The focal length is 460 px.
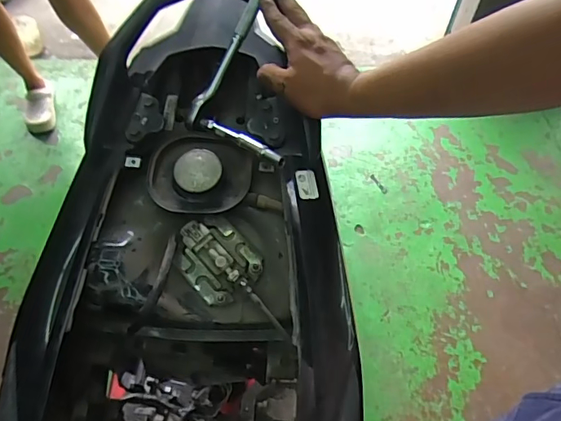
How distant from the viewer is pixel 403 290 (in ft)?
4.797

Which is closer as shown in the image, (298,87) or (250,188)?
(298,87)

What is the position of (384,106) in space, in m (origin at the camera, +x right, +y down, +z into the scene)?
(0.107, -0.108, 0.483)

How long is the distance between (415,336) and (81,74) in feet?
5.234

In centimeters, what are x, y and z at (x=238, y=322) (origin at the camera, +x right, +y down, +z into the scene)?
(-4.6, 12.0, 50.0)

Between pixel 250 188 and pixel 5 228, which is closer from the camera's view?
pixel 250 188

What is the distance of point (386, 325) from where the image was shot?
1384mm

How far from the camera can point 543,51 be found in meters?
0.400

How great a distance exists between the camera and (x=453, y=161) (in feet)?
5.791

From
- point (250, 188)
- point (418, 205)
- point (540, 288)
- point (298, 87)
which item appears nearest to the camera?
point (298, 87)

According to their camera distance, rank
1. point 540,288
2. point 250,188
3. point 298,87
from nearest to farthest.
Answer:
point 298,87, point 250,188, point 540,288

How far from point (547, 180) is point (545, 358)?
26.79 inches

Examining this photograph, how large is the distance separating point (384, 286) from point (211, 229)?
1049 mm

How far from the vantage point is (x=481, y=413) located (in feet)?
4.160

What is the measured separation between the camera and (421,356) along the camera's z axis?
1.339 meters

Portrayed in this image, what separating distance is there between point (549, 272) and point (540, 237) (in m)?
0.123

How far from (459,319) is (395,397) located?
0.318 metres

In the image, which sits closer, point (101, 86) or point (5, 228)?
point (101, 86)

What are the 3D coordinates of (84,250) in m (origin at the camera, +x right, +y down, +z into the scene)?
(-0.210, 0.042, 0.487)

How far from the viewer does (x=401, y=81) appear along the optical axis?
0.469m

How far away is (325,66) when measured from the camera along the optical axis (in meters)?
0.491

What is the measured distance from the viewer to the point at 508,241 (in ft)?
5.161

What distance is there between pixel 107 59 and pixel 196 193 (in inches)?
7.73
